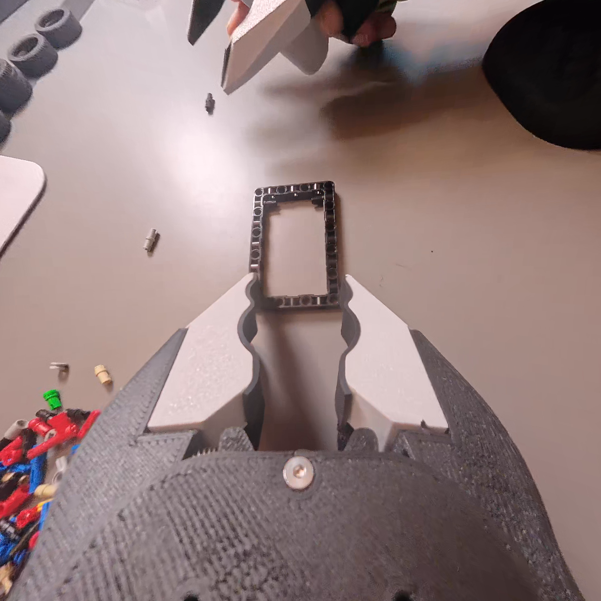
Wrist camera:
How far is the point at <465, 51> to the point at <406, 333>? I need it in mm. My estimate is 252 mm.
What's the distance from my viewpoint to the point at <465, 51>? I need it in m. Roughly 0.199 m from the viewpoint.
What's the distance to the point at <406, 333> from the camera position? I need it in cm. It's 9.1 cm away.
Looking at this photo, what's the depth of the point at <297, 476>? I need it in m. 0.053 m, roughly.
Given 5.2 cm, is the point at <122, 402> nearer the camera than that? Nope
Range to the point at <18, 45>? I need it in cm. That's 26.4 cm.
